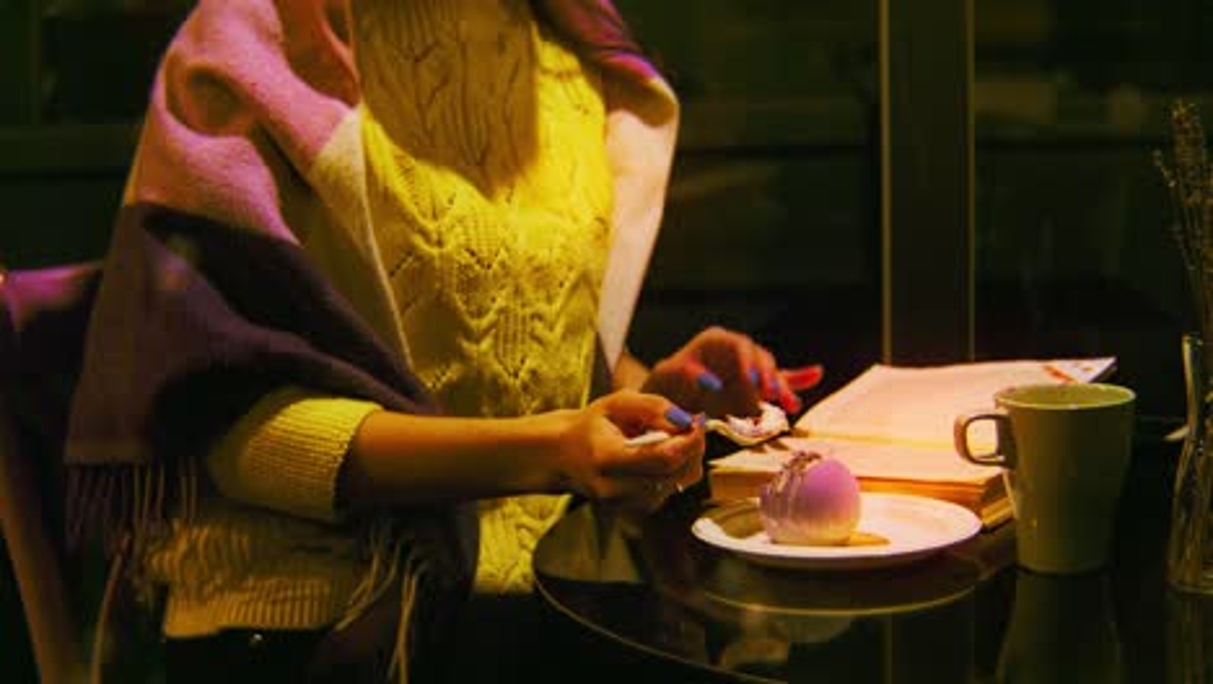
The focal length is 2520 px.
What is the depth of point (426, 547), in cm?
153.3
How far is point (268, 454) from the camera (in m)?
1.475
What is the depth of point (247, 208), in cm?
148.7
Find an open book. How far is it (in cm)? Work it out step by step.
Location: (905, 431)
Opposite edges: (708, 478), (1113, 369)
Size in pixels = √((1113 - 708)² + (478 - 369)²) = 419 px
Actual size ≈ 26.6 cm
Depth = focal length · actual size / size in pixels = 2520 · 26.6 / 419 = 160.0 cm
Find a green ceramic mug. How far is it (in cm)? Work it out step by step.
Location: (1058, 467)
Opposite edges: (1043, 384), (1076, 571)
Size in pixels = √((1076 - 1043)² + (571 - 384)²) = 190 px
Actual size ≈ 10.3 cm
Depth = focal length · actual size / size in pixels = 2520 · 10.3 / 190 = 136.6 cm
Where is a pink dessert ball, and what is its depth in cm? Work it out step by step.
Location: (809, 501)
Opposite edges: (760, 514), (859, 490)
Size in pixels = √((859 - 760)² + (514 - 490)²) = 102 px
Actual size ≈ 5.6 cm
Depth = focal length · actual size / size in pixels = 2520 · 5.6 / 102 = 138.4 cm
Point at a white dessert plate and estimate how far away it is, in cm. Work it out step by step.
Location: (877, 519)
Opposite edges: (698, 537), (981, 527)
Size in pixels = √((981 - 698)² + (537 - 527)²) = 283 px
Actual size ≈ 16.1 cm
Depth = focal length · actual size / size in pixels = 2520 · 16.1 / 283 = 143.4 cm
